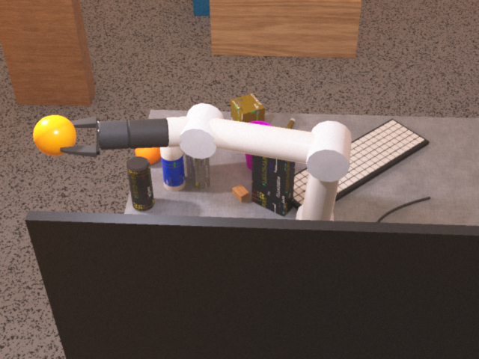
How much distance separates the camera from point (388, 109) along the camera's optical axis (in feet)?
11.023

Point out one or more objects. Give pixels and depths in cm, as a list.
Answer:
- box [272,183]: 166.7 cm
- bottle [173,168]: 173.5 cm

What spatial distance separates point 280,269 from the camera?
111.6 centimetres

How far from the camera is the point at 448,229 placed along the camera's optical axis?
1.050 meters

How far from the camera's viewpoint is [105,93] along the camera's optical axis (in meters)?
3.481

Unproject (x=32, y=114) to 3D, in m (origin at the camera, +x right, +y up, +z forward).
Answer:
(-0.964, 0.305, 3.365)

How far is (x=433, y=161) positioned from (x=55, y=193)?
1.672m

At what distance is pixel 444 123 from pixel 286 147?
0.776m

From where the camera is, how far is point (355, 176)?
179.2 cm

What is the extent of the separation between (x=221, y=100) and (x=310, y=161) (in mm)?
2142

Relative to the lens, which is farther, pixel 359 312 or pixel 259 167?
pixel 259 167

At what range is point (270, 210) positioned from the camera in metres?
1.728

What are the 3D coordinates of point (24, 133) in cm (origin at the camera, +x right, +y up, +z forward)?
(-97.0, 20.8, 325.6)

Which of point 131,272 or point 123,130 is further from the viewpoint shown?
point 123,130

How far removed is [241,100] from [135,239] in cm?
89.7

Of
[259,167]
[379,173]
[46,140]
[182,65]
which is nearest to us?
[46,140]

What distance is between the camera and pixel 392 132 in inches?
75.81

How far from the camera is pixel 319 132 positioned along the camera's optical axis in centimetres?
134.6
